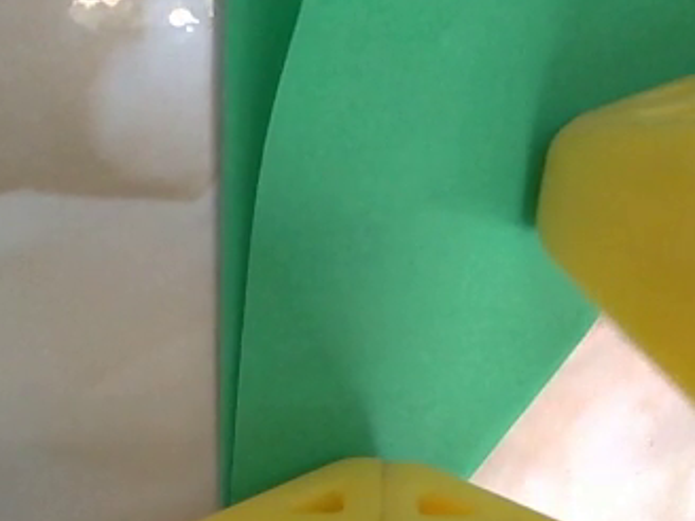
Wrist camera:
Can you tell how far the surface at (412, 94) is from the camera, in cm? About 8.5 centimeters.
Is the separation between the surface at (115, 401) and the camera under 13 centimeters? yes
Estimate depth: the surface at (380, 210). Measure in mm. Its depth is about 87 millimeters.
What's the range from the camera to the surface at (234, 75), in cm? About 7.6 centimeters from the camera.
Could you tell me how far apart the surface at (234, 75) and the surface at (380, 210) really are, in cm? Best guess: 2.1 centimeters.
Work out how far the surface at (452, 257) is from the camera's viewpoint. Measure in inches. 3.7 inches from the camera.
